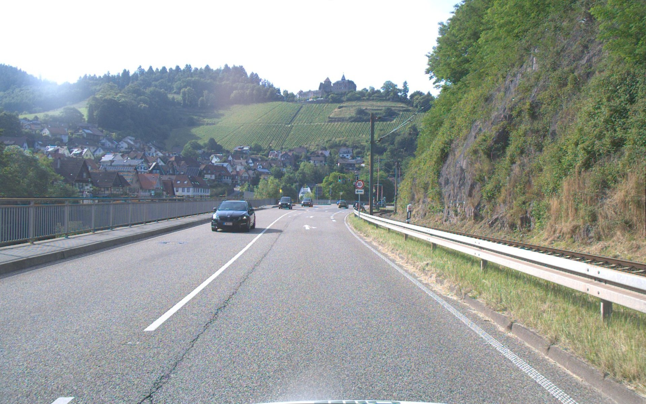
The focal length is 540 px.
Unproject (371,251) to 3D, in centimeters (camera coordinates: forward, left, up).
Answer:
(1655, -131, -152)

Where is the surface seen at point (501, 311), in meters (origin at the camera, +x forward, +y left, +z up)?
(7.05, -2.25, -1.39)

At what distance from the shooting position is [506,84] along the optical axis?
35.2 meters

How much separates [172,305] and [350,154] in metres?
29.3

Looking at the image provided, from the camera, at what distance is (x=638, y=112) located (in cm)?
2024

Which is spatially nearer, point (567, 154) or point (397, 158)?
point (567, 154)

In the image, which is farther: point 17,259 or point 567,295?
point 17,259

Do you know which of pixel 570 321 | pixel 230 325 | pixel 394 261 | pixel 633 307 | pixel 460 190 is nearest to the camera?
pixel 633 307

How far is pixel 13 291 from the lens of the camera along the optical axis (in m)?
9.34

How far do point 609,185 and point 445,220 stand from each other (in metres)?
20.9

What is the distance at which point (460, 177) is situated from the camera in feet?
131

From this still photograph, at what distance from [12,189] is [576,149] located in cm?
5656

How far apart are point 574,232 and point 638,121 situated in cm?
485

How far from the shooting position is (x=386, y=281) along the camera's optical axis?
1044cm

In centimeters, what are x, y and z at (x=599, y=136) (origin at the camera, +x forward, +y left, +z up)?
(2226, -1112, 243)

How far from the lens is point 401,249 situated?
1493 cm

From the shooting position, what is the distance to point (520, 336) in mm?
6186

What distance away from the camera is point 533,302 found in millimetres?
6559

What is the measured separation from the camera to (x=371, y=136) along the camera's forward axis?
38.8 metres

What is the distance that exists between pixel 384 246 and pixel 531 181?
1399 cm

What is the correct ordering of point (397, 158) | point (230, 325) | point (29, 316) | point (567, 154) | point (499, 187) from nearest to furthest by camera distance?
point (230, 325) < point (29, 316) < point (567, 154) < point (499, 187) < point (397, 158)

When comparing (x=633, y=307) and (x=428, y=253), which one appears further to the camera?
(x=428, y=253)

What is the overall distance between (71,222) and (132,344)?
13.6 m
